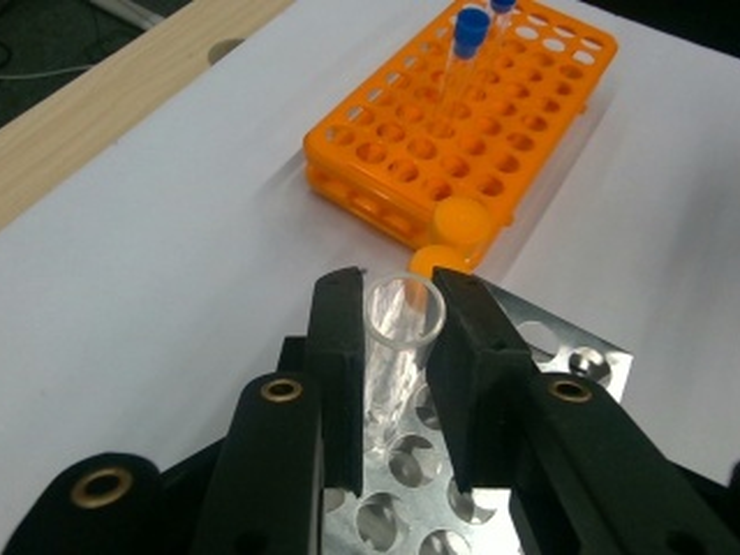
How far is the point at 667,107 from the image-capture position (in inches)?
16.56

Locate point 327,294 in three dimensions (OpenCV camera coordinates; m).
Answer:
(-0.008, 0.003, 0.097)

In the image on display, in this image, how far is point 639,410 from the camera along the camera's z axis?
283mm

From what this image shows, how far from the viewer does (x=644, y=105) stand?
1.375ft

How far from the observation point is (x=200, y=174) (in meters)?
0.34

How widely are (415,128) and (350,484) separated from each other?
0.26 meters

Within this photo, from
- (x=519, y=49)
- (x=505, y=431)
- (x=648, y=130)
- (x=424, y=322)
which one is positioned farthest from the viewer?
(x=648, y=130)

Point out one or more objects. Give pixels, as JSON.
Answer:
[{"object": "clear uncapped test tube", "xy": [391, 357]}]

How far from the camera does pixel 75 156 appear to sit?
358mm

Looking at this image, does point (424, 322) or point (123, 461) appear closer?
point (123, 461)

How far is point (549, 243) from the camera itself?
1.103 feet

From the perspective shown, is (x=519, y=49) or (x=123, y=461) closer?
(x=123, y=461)

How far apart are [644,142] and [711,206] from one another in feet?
0.23

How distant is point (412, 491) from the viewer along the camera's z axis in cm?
17.7

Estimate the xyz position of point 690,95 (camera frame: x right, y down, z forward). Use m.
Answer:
(0.270, -0.153, 0.432)

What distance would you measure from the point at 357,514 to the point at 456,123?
235mm

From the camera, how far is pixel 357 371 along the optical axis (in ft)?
0.26

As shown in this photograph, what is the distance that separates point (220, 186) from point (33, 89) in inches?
52.10
